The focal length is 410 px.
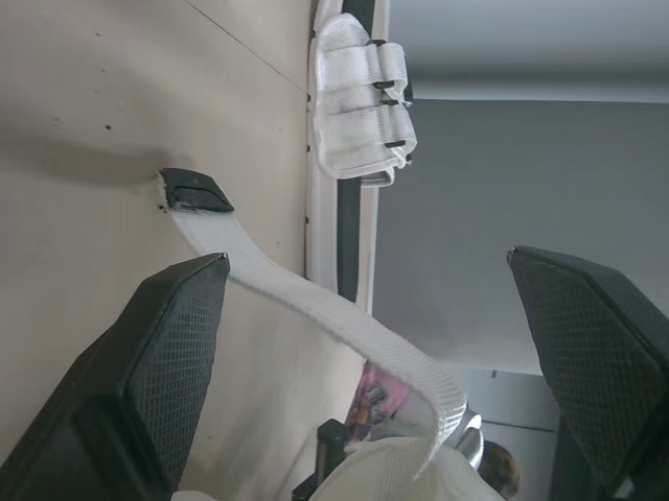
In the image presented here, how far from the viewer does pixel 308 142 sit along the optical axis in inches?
11.08

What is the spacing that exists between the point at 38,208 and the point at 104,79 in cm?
3.8

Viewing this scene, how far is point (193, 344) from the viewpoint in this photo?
79 millimetres

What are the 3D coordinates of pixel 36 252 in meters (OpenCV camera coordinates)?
(-0.064, 0.001, 0.087)

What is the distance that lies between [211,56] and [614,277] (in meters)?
0.147

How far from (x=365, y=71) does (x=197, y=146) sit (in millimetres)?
171

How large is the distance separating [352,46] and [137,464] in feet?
0.910

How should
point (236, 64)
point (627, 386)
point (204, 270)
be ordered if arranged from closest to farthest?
1. point (627, 386)
2. point (204, 270)
3. point (236, 64)

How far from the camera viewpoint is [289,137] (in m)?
0.245

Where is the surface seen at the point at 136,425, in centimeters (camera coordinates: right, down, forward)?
(-2.9, 2.6, 5.9)

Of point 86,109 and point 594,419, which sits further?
point 86,109

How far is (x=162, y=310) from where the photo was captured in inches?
2.67

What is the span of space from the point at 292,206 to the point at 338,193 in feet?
0.197

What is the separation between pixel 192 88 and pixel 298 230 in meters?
0.142

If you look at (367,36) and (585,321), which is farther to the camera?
(367,36)

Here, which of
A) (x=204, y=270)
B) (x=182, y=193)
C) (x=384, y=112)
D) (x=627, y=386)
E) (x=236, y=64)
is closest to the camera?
(x=627, y=386)

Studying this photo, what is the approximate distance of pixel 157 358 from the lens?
64 millimetres

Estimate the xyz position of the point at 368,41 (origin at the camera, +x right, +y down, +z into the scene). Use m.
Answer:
(0.023, -0.145, 0.290)

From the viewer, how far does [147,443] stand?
61 mm

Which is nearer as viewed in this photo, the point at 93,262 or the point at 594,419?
the point at 594,419

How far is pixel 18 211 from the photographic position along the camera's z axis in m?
0.083

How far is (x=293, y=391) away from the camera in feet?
0.994

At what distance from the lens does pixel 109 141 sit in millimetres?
106
